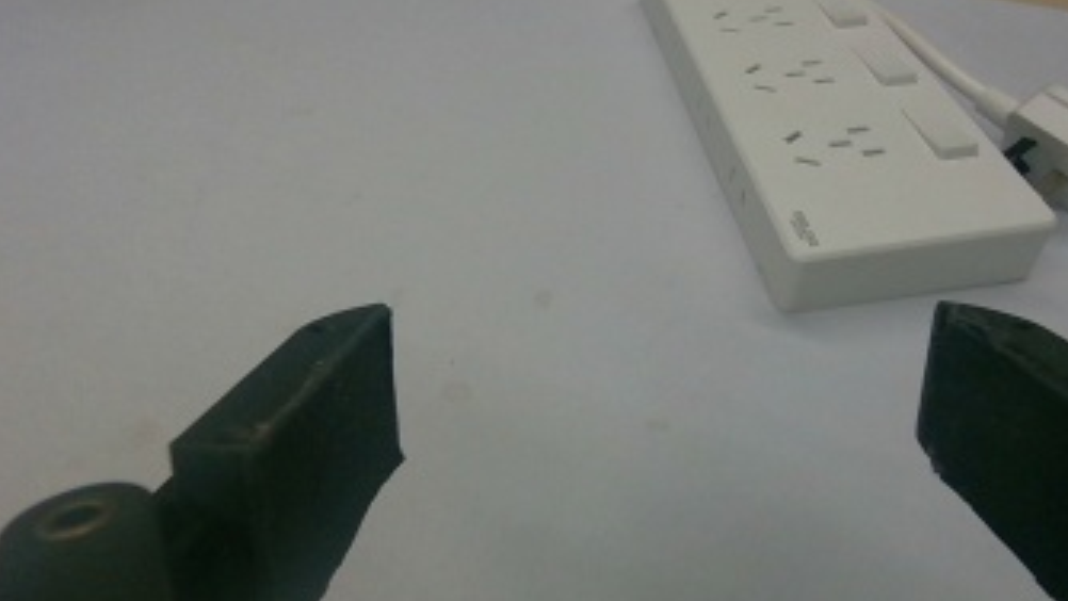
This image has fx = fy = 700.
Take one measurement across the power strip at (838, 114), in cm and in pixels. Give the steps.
Real size: about 9.0 cm
Endpoints: (717, 169), (930, 74)
Size in the image = sqrt((930 - 717)^2 + (169 - 74)^2) = 233 px
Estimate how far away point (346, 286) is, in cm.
23.2
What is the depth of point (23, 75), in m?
0.326
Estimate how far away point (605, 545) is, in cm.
17.2
